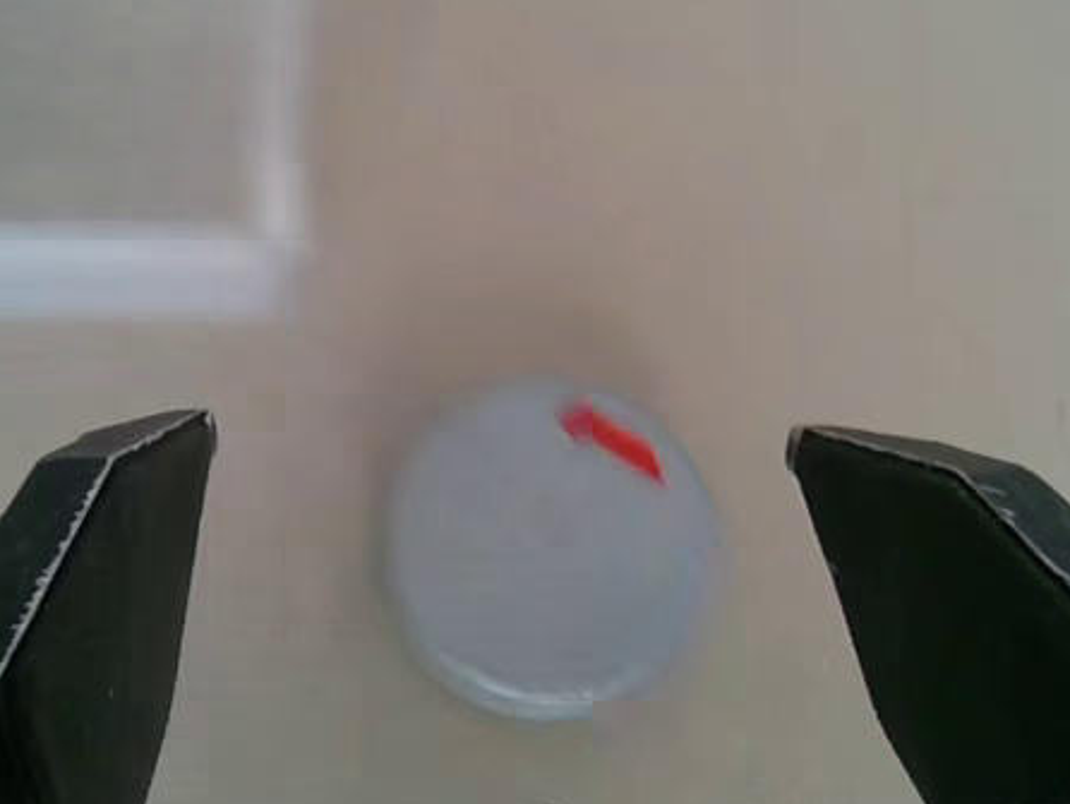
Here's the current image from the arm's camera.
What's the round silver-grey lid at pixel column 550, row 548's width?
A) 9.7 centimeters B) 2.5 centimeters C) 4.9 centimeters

C)

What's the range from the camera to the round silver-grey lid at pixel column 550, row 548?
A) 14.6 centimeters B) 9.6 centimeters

A)

